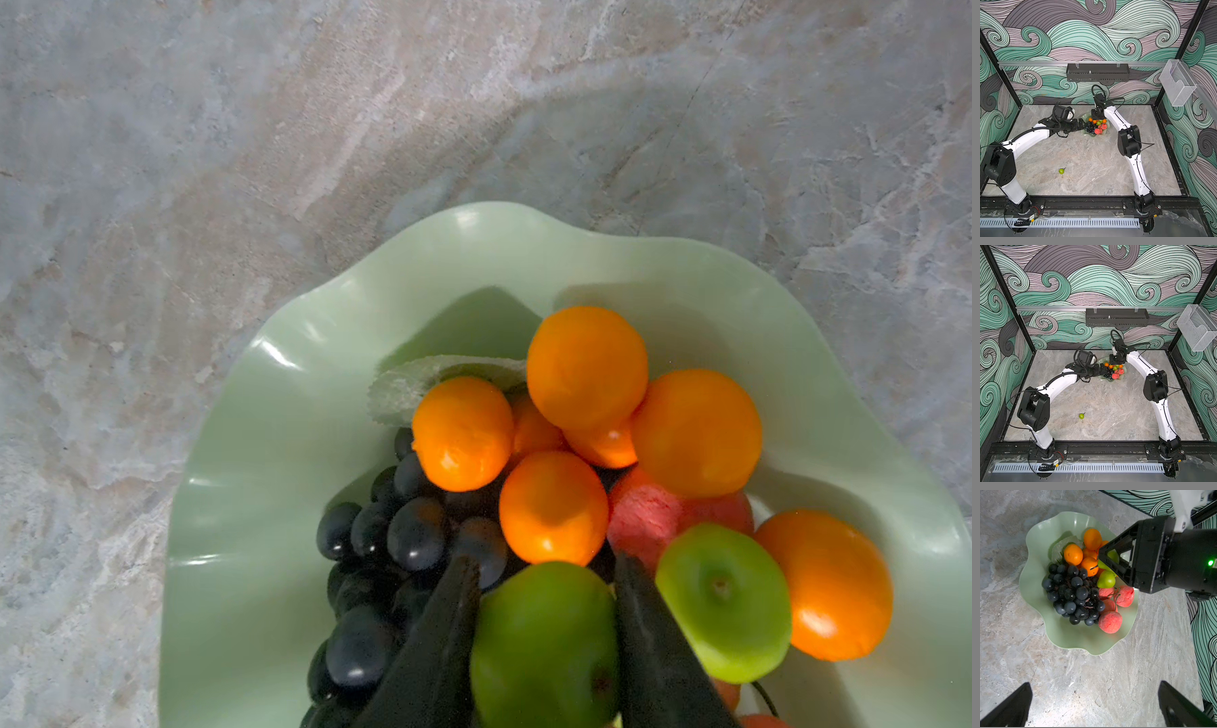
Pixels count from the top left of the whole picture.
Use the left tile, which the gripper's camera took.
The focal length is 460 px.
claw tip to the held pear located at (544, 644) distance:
1.5 centimeters
